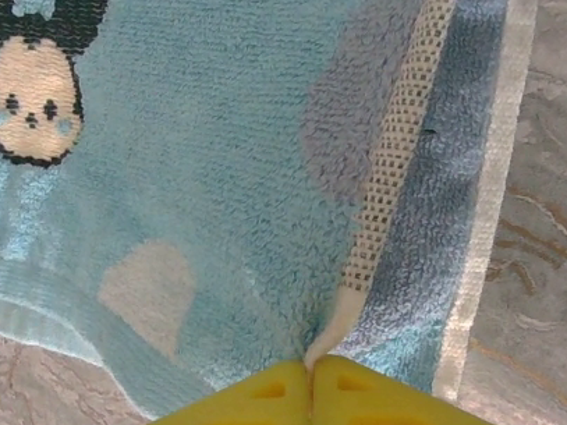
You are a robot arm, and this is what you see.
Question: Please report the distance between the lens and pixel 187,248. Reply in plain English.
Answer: The estimated depth of pixel 187,248 from the camera is 0.142m.

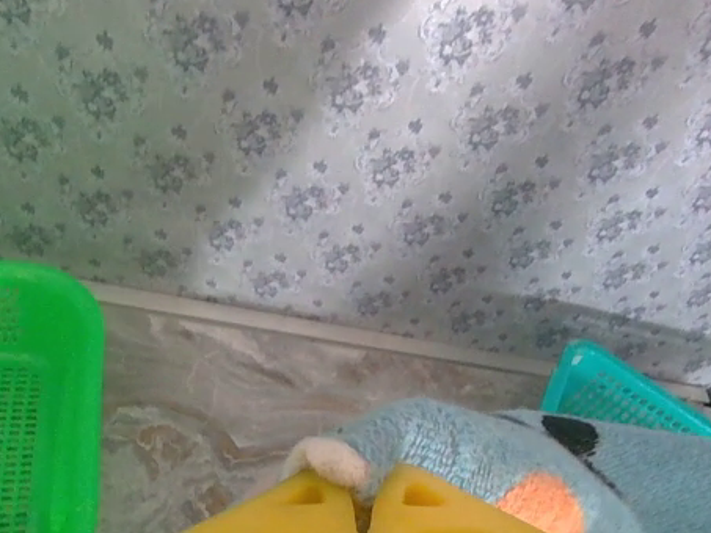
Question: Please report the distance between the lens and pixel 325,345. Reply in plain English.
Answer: The estimated depth of pixel 325,345 from the camera is 0.666m.

